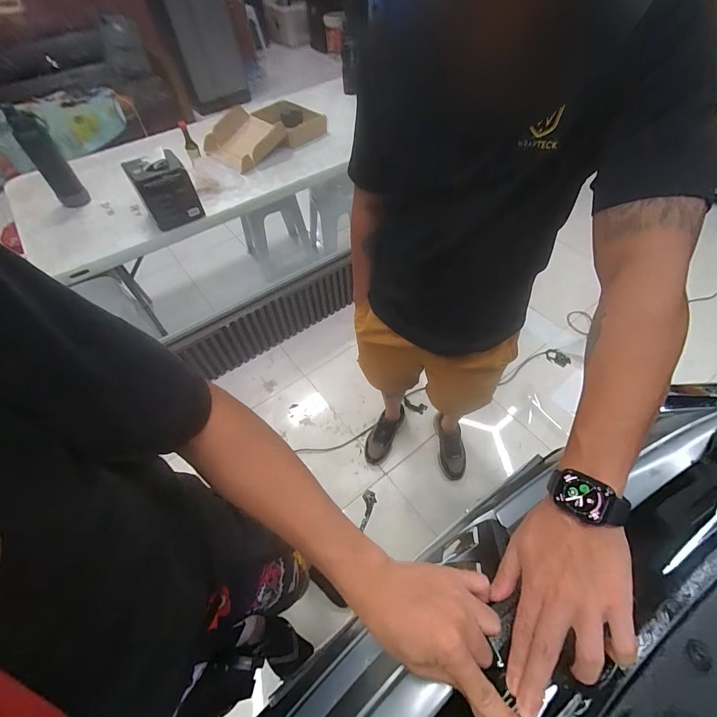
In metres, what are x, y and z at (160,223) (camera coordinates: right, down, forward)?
(-0.654, -0.445, 1.166)

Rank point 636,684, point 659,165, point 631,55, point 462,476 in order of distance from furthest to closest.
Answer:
1. point 462,476
2. point 659,165
3. point 631,55
4. point 636,684

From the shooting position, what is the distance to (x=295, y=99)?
5.286ft

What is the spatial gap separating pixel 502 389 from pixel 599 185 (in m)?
1.31

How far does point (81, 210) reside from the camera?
1.27m

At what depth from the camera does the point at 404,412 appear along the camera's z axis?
1.54 metres

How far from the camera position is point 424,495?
4.363ft

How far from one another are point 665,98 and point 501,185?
180 millimetres

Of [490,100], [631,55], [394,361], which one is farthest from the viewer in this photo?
[394,361]

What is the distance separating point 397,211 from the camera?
25.62 inches

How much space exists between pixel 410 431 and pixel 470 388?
650mm

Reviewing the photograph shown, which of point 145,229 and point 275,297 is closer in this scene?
point 145,229

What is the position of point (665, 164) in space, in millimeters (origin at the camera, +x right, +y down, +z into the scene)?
(363, -229, 411)

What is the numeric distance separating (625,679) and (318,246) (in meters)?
2.42

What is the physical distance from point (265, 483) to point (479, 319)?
0.52 meters

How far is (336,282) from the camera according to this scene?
1741 millimetres

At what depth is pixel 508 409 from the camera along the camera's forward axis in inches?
65.76

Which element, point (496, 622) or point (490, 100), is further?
point (490, 100)

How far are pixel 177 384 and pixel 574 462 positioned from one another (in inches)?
14.97

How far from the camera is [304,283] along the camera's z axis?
161.8 cm

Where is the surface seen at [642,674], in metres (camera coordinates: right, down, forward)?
(0.232, 0.258, 0.280)

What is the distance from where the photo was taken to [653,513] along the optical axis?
37.4 centimetres

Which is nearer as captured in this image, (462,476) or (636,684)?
(636,684)
